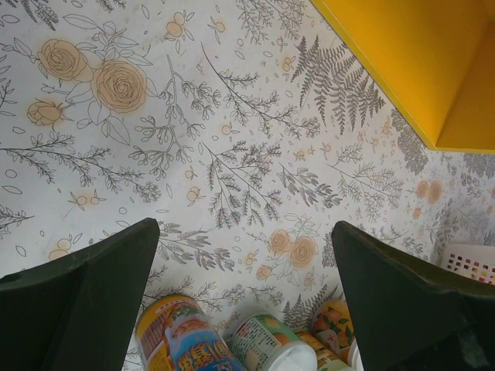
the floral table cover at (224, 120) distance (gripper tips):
0.157m.
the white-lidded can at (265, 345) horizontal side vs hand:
Right.
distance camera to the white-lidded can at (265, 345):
0.294m.
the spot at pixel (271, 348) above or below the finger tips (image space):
Below.
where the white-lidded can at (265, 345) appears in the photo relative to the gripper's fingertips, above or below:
Below.
